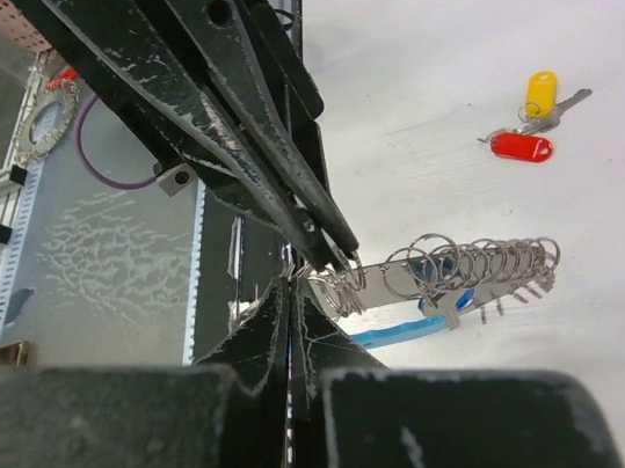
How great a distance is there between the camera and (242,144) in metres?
0.131

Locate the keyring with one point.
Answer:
(471, 285)

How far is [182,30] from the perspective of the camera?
13.5cm

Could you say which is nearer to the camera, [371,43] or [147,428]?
[147,428]

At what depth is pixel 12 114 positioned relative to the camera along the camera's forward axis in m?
2.649

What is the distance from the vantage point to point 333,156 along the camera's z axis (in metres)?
0.479

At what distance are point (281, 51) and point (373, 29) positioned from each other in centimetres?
39.2

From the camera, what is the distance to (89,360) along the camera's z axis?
0.522 m

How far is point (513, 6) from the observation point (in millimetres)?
448

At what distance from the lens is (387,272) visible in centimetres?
18.6

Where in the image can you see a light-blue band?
(401, 331)

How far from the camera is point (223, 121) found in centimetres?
13.2

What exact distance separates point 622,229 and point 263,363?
35.3cm

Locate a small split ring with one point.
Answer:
(327, 273)

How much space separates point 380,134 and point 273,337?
0.398 metres

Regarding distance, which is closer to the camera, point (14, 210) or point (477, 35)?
point (477, 35)

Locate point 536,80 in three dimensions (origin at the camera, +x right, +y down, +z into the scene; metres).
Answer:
(0.198, -0.136, 0.406)

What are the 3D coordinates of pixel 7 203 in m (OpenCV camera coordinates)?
(-0.513, -0.052, 0.737)

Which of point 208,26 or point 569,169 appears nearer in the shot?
point 208,26

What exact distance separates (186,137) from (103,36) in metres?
0.047
